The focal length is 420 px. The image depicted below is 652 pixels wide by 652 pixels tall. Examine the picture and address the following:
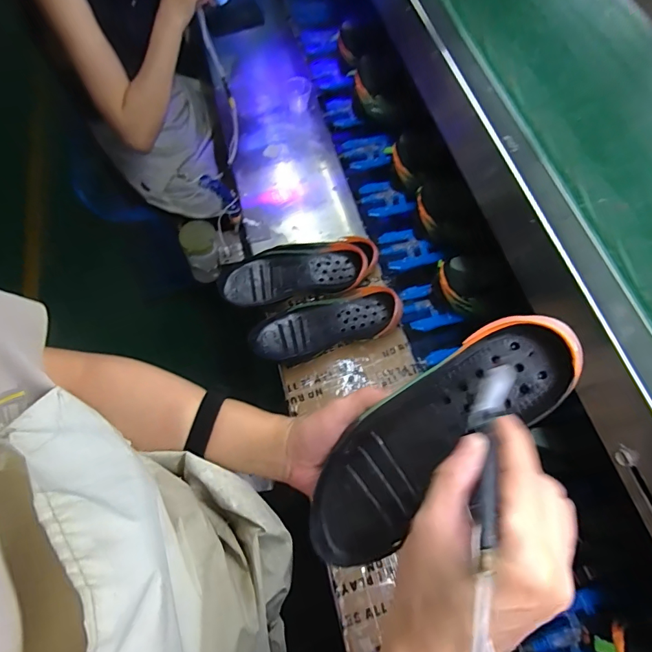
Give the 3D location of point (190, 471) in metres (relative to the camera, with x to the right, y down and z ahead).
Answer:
(-0.126, 0.136, 0.392)

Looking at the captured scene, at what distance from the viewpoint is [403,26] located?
0.938 meters

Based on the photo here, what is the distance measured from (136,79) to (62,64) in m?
0.504

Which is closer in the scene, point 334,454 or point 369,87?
point 334,454

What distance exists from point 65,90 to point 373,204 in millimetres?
919

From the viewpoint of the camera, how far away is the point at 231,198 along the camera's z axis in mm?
857

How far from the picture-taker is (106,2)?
2.845 feet

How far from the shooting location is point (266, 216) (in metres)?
0.898

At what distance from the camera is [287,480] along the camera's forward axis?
1.352ft

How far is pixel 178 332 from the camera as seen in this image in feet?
5.112

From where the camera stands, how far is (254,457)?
1.335ft

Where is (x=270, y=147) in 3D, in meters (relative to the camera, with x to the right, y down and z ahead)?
(-0.130, -0.419, 0.987)

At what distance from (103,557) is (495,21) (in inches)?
27.34

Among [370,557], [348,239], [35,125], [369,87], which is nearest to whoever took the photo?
[370,557]

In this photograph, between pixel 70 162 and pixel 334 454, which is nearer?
pixel 334 454

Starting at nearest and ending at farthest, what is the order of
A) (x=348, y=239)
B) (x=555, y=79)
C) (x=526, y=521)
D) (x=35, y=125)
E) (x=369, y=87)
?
(x=526, y=521) → (x=555, y=79) → (x=348, y=239) → (x=369, y=87) → (x=35, y=125)

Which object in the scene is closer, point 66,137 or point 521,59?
point 521,59

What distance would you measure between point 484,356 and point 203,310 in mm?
1300

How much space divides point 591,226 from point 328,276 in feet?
1.442

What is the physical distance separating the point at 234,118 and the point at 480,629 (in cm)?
89.2

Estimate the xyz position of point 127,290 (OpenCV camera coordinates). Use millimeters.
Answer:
(-740, -131, 1562)

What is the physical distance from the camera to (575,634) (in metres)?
0.636

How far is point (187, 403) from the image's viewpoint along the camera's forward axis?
421 millimetres
